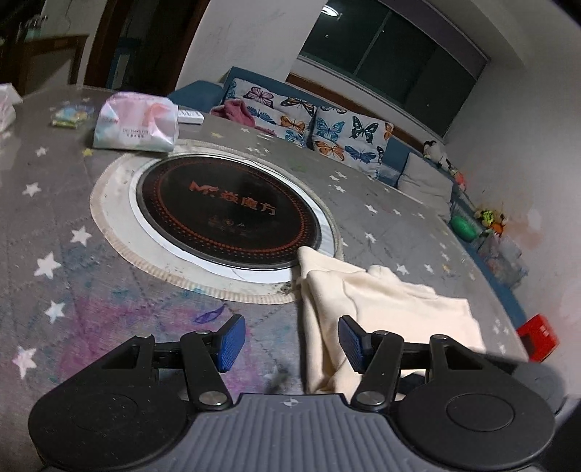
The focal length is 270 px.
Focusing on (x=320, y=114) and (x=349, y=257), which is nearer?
(x=349, y=257)

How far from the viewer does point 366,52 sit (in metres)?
2.050

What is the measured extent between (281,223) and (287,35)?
1.883 metres

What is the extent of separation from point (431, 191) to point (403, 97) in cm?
121.1

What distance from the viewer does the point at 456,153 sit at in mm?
2483

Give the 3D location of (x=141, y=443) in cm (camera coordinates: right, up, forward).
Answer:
(-3.2, -4.0, 3.9)

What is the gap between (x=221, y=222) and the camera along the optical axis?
27.5cm

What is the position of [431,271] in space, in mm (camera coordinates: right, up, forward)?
(232, -28, 405)

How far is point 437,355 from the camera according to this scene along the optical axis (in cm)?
7.2

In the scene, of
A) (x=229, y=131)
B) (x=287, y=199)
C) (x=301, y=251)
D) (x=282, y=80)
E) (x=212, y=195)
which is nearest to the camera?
(x=301, y=251)

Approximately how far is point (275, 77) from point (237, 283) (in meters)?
1.947

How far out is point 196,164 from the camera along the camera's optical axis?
13.50 inches

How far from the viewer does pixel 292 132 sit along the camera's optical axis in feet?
5.223

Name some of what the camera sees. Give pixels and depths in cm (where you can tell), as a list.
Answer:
- red box (537, 338)
- built-in round hob (229, 214): 28.9 cm
- pink-and-white tissue pack (136, 125): 27.2 cm
- cream garment (385, 309): 24.5 cm
- grey star-print tablecloth (55, 218)

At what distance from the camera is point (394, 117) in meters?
2.310

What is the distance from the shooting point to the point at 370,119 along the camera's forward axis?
1.737 metres

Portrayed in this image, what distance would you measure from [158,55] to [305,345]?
3435 mm

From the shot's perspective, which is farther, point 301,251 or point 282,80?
point 282,80
